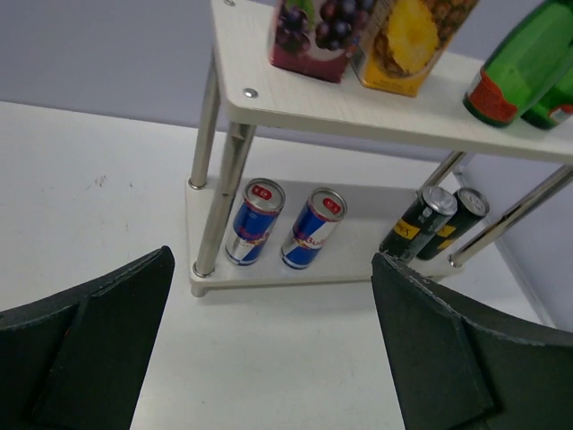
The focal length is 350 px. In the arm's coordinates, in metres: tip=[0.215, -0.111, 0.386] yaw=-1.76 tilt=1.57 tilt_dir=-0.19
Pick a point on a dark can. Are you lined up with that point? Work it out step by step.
Dark can: at (434, 206)
Going straight down, the gripper lands at: (185, 414)
Offset right in the picture ~ 0.282 m
Offset up in the picture ~ 0.247 m
Picture right, in the arm's axes = (cos(yaw), sin(yaw)) = (cos(-1.76), sin(-1.76)) = (-0.188, -0.982)
Picture up, in the arm's axes = (-sin(yaw), cos(yaw)) = (0.982, -0.188)
Move = offset right * picture right + offset up * picture up = 0.282 * (-0.188, -0.982) + 0.247 * (0.982, -0.188) = (0.190, -0.323) m
New position = tip + move = (0.215, -0.111) + (0.190, -0.323) = (0.405, -0.434) m
Distance to move = sqrt(0.190**2 + (-0.323)**2) = 0.375 m
Lined up (within 0.02 m)? 0.375 >= 0.02, so no
